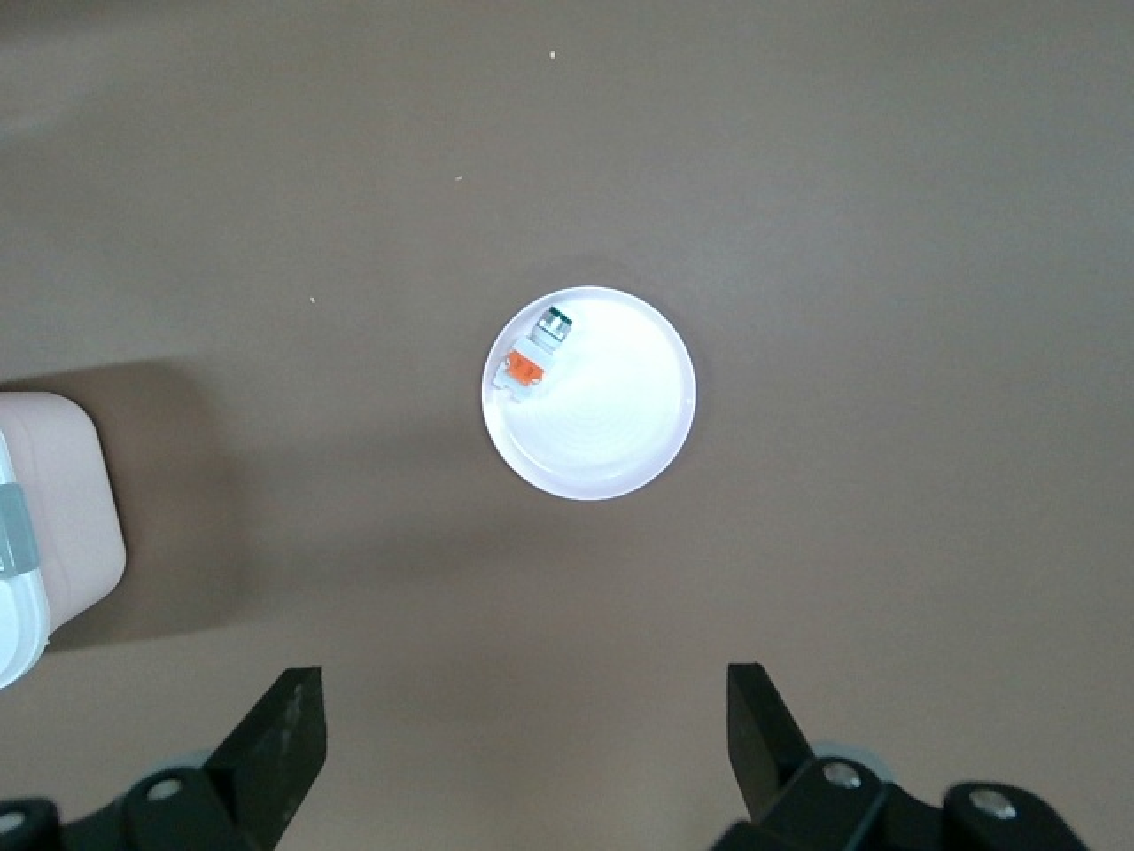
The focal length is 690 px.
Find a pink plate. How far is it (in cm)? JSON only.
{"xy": [612, 444], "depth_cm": 61.3}
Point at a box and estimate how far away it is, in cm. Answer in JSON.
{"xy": [55, 523], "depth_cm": 53.9}
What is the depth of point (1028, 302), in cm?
58.9
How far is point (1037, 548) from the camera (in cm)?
61.6
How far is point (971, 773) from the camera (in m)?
0.643
